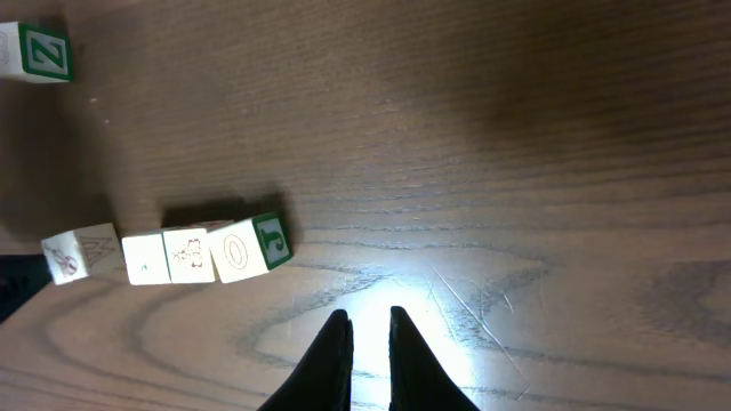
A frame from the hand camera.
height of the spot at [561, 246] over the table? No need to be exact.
Its height is 0 cm.
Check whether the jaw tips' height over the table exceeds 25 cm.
No.
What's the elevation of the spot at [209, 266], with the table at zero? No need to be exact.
It's 3 cm up.
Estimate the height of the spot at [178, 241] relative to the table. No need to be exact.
Its height is 3 cm.
